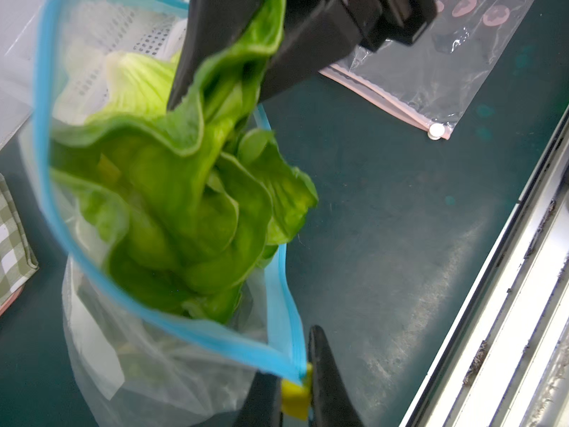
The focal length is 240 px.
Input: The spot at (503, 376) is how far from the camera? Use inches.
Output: 8
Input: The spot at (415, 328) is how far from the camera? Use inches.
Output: 9
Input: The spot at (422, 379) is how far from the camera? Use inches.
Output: 9
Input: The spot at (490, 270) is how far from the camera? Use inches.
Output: 9
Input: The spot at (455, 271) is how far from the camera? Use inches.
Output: 9
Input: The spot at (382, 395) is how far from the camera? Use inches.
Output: 9
